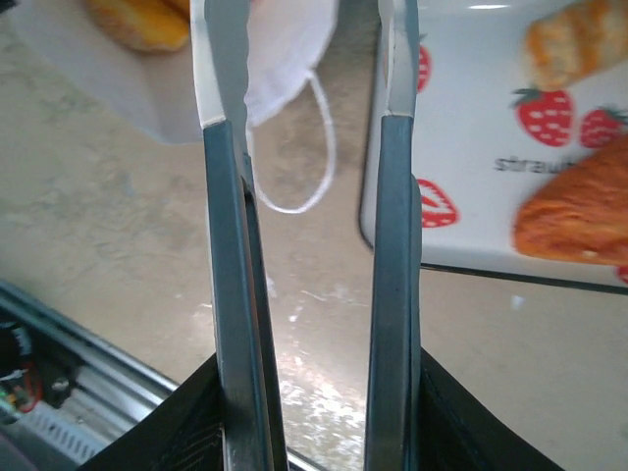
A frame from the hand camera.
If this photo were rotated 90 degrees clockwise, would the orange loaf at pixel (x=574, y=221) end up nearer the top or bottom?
bottom

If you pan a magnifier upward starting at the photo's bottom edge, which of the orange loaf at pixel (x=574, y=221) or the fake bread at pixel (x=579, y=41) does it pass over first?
the orange loaf

